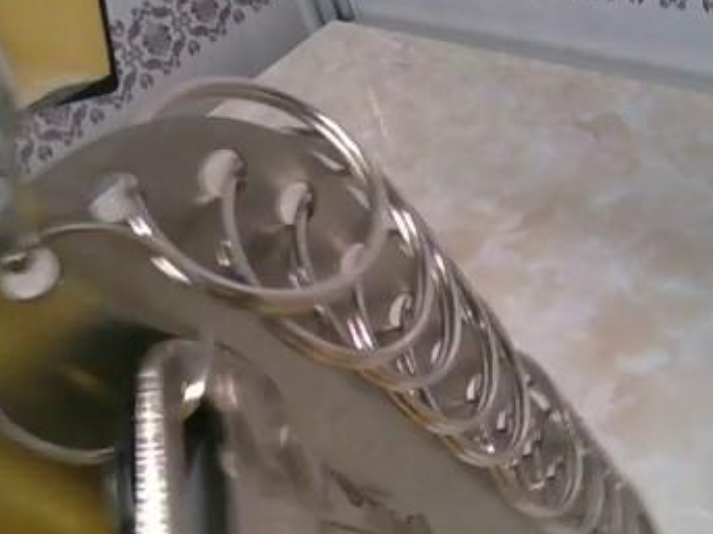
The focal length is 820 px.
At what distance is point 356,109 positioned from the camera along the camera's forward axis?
70.9 centimetres

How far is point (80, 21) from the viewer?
77 millimetres

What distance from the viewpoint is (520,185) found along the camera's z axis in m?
0.563

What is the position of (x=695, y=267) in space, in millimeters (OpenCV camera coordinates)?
(191, 0, 461)

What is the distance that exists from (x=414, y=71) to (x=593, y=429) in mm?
409

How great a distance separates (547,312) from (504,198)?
0.374 ft

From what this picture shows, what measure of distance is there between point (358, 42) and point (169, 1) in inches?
7.20

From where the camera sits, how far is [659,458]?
0.383m

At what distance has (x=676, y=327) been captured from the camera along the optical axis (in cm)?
43.5

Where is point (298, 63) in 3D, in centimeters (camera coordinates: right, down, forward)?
(-5.7, -19.7, 80.7)

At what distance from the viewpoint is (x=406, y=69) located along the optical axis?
729 millimetres

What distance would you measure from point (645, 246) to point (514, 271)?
78 mm

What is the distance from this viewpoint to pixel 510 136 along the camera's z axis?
0.609 m

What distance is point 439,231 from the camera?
55.5 centimetres

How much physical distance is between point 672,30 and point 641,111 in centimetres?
7.6

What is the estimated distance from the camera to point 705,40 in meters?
0.593

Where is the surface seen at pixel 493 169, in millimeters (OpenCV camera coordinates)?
(97, -69, 587)
